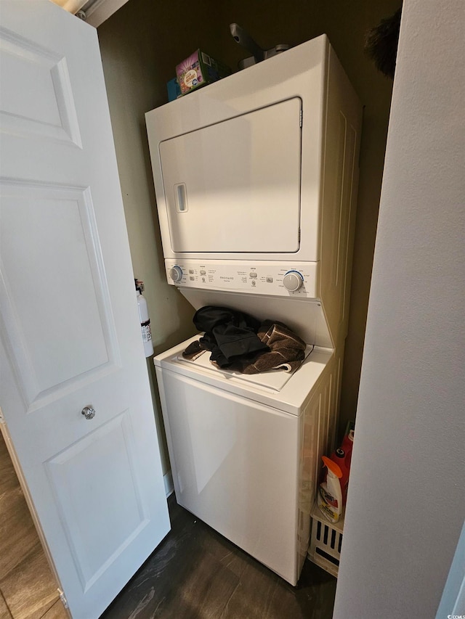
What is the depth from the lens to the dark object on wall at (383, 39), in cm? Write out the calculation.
Edges: (399, 8), (391, 79)
True size across the view ≈ 27.4 cm
Size in the image = √((399 − 391)² + (79 − 8)²) = 71 px
Focal length ≈ 270 px
Depth = focal length × true size ÷ size in the image = 270 × 27.4 ÷ 71 = 104.2 cm
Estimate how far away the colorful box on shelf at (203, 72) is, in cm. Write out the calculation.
Edges: (180, 92), (230, 70)
True size across the view ≈ 24.5 cm
Size in the image = √((230 − 180)² + (92 − 70)²) = 55 px
Depth = focal length × true size ÷ size in the image = 270 × 24.5 ÷ 55 = 120.3 cm
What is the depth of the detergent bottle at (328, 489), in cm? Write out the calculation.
Edges: (330, 458), (330, 521)
True size across the view ≈ 32.7 cm
Size in the image = 521 − 458 = 63 px
Depth = focal length × true size ÷ size in the image = 270 × 32.7 ÷ 63 = 140.1 cm
